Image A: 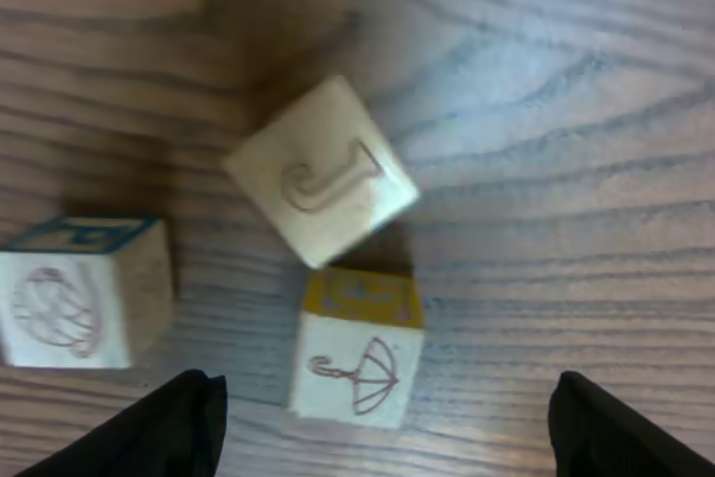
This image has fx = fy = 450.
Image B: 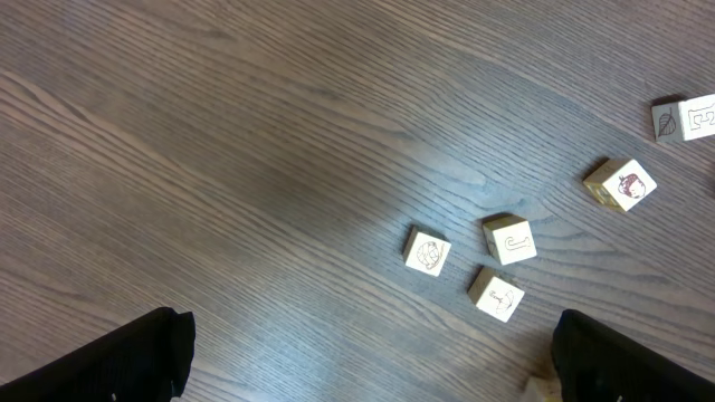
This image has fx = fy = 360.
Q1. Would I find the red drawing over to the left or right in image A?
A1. Left.

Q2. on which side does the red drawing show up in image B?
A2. Right.

